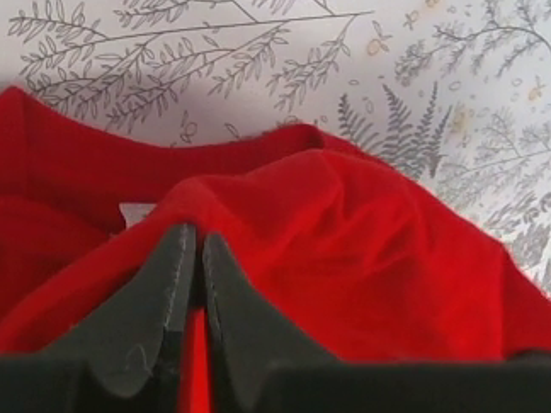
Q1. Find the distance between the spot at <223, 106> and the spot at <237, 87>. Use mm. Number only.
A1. 10

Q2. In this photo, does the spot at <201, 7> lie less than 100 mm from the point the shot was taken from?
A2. nope

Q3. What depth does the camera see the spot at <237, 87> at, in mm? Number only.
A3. 274

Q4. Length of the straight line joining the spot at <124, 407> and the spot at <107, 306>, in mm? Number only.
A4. 55

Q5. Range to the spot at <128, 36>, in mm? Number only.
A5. 228

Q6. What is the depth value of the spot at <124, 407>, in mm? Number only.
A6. 42

